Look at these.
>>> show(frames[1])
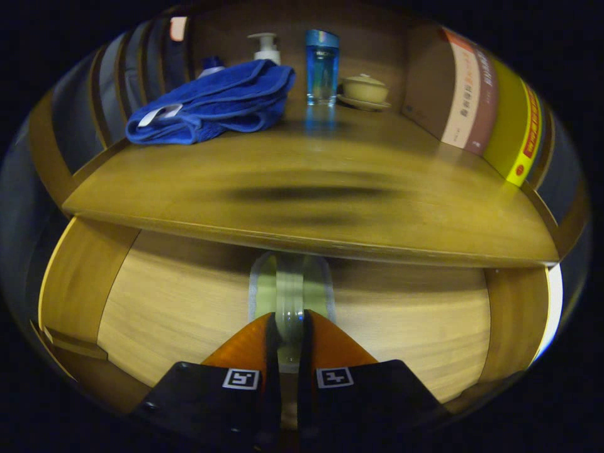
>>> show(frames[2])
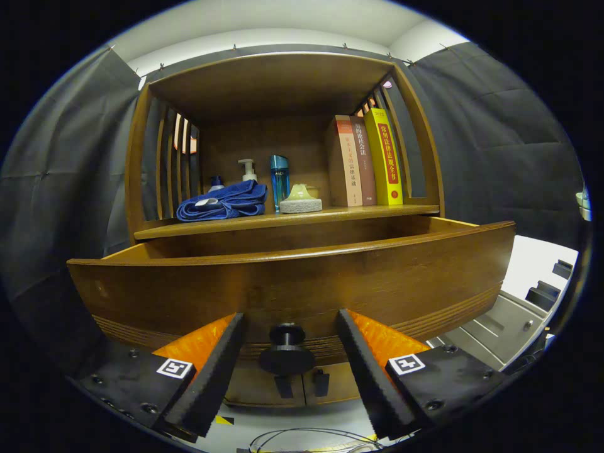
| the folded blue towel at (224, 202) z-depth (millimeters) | 390 |
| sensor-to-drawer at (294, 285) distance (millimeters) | 137 |
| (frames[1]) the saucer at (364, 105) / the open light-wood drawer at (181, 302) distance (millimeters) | 393 |
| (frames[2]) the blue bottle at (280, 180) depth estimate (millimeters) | 602 |
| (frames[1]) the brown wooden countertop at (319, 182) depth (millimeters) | 121 |
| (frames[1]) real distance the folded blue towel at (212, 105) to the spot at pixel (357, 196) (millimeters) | 160 |
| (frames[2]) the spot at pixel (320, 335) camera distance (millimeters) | 145 |
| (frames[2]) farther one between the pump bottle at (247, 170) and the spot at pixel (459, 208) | spot at pixel (459, 208) |
